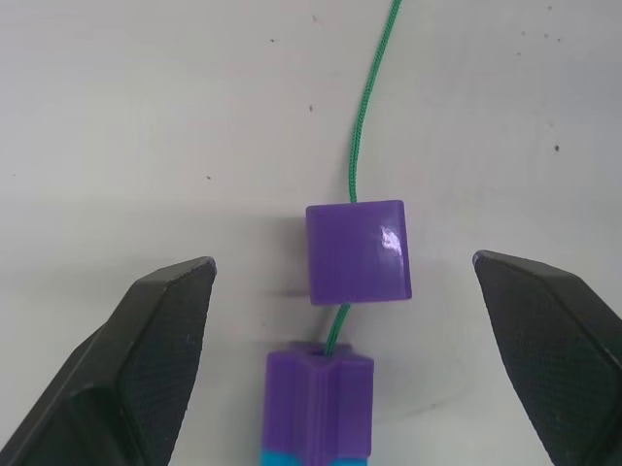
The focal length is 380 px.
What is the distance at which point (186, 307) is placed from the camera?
0.081 metres

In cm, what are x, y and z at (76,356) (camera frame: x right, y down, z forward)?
(-3.9, 2.1, 6.3)

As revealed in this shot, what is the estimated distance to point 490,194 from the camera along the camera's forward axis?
132 mm

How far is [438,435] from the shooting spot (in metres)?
0.117

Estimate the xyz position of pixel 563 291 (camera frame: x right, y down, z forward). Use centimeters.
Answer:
(4.7, 1.1, 7.1)

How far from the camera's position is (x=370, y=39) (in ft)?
0.442

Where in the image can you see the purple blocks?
(358, 253)

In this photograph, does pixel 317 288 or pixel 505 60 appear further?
pixel 505 60

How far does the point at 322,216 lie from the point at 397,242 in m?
0.021

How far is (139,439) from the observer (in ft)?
0.201

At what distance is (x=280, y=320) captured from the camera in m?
0.123

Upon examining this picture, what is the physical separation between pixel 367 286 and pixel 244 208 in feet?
0.169

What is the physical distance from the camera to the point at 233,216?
0.127 m

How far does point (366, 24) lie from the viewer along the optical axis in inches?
5.31

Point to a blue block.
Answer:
[282,460]

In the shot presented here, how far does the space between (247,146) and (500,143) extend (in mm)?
89

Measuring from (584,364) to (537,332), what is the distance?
0.012 metres
